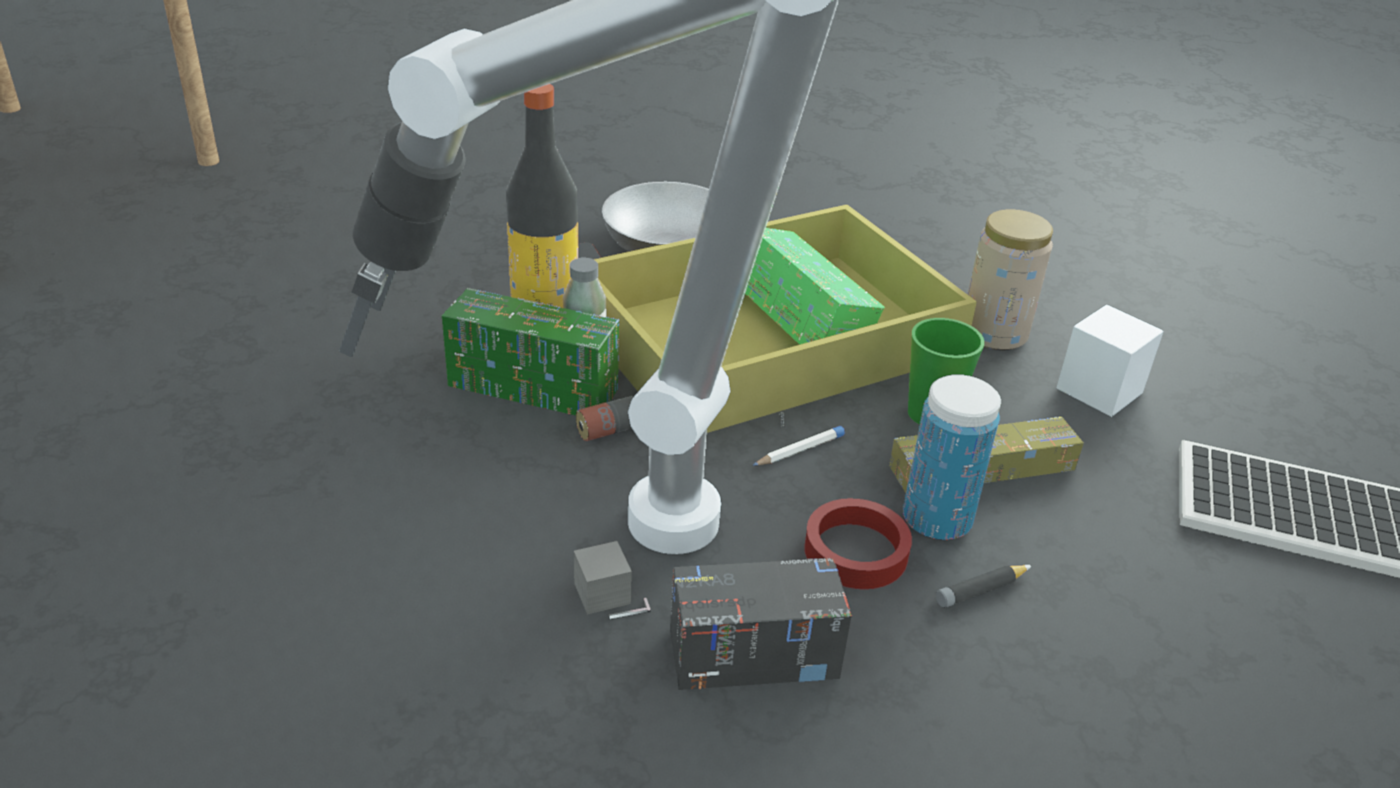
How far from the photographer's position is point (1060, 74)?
7.080 feet

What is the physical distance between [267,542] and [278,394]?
0.761 ft

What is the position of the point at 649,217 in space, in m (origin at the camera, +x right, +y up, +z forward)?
(-0.068, 0.239, 1.588)

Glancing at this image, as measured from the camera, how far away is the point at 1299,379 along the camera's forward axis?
1.378m

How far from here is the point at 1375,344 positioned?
1450mm

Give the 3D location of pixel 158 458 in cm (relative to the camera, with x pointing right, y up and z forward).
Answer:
(-53.3, -6.4, 115.7)

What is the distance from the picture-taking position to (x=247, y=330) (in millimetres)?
1346

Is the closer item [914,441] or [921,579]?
[921,579]

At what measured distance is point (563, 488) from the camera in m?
1.152

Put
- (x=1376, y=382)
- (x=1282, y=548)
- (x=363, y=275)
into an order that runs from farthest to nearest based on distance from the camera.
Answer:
(x=1376, y=382), (x=1282, y=548), (x=363, y=275)

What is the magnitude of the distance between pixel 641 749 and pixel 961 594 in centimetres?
32.4

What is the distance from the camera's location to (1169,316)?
1.478m

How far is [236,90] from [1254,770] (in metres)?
1.726

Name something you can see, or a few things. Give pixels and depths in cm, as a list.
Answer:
- jar (951, 457): 105.6 cm
- bowl (654, 214): 159.1 cm

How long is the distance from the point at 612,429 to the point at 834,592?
0.348m

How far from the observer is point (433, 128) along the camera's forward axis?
920mm

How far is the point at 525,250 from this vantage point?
1263mm

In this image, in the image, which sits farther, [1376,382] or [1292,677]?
[1376,382]
